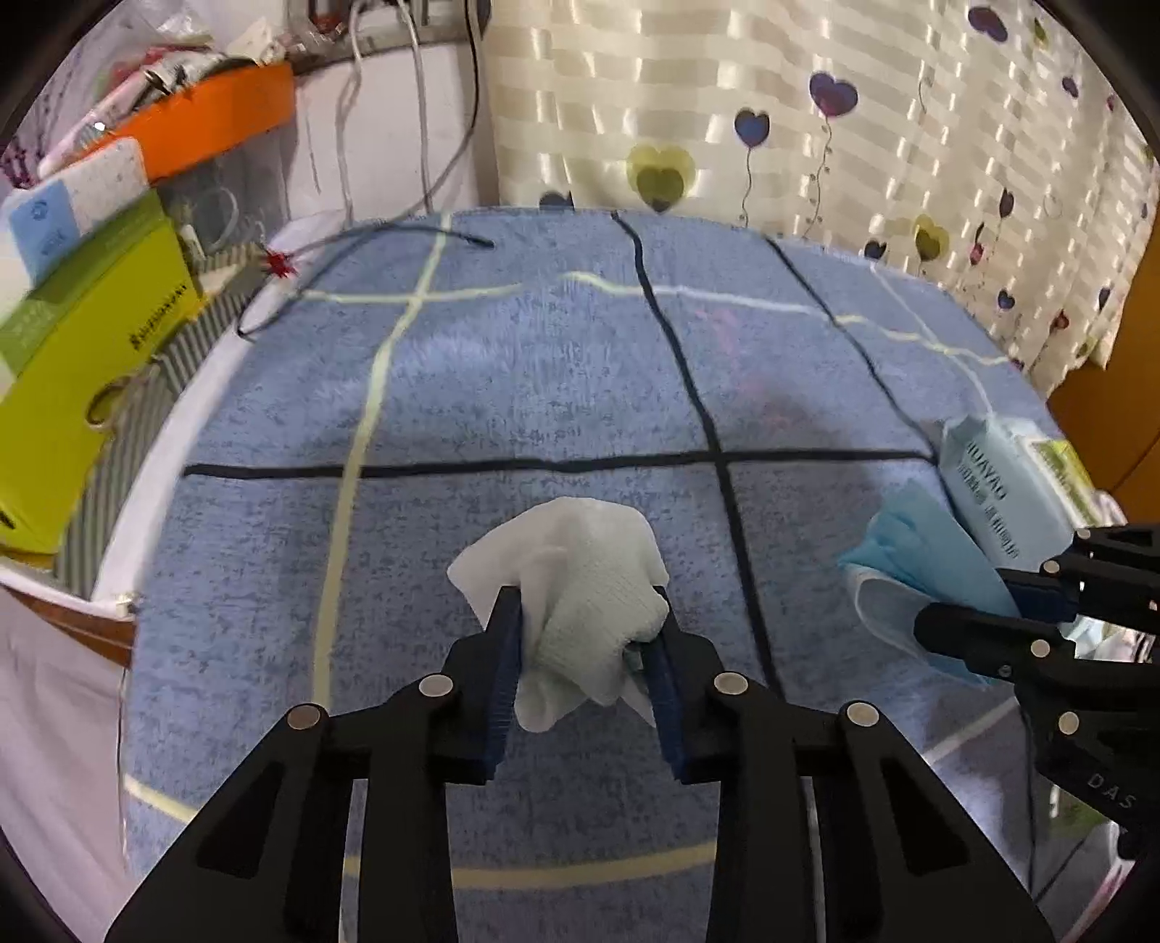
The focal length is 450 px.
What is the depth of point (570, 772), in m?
0.12
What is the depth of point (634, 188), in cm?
38.6
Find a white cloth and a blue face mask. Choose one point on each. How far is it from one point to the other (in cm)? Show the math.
White cloth: at (586, 564), depth ~ 10.9 cm
Blue face mask: at (916, 558), depth ~ 11.1 cm
Difference in the image plane ~ 10.6 cm
Depth difference = 11.1 - 10.9 = 0.2 cm
Straight-line distance = sqrt(difference in the image plane**2 + depth difference**2) = sqrt(10.6**2 + 0.2**2) = 10.6 cm
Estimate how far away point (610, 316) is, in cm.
26.3
